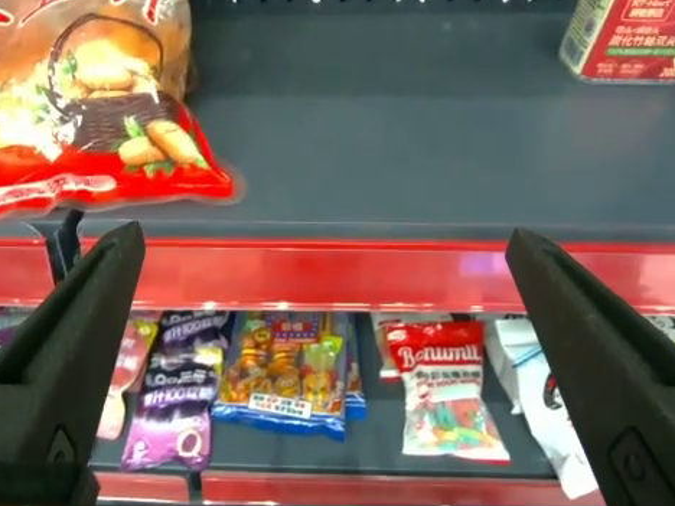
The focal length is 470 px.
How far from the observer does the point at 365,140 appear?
313mm

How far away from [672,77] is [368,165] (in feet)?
0.819

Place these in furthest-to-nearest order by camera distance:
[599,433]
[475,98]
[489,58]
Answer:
[489,58] → [475,98] → [599,433]

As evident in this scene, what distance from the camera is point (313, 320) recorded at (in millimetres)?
654

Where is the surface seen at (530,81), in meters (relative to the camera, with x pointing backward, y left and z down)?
(-0.373, -0.144, -0.129)

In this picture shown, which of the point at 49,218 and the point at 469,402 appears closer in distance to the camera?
the point at 49,218

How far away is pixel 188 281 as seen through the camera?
9.94 inches

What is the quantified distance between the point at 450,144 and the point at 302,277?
135 mm

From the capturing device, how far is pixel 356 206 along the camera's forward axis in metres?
0.266

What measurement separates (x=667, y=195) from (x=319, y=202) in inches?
7.71

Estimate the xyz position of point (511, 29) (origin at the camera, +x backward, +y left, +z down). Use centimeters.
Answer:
(-43.6, -15.2, -19.7)

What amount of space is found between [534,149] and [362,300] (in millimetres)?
152

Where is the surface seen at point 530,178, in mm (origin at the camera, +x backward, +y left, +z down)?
(-292, -113, -44)

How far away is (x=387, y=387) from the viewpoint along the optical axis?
0.629 m

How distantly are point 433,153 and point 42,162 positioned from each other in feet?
0.748

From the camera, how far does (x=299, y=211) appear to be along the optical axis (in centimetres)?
26.2

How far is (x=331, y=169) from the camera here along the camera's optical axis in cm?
29.0

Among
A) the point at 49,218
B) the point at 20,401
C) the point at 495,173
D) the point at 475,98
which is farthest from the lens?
the point at 475,98

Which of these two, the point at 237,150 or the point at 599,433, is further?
the point at 237,150

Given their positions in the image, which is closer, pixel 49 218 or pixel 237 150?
pixel 49 218

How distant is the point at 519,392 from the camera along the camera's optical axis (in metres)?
0.598

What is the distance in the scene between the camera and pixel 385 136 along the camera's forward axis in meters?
0.316

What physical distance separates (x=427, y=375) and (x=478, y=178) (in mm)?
381
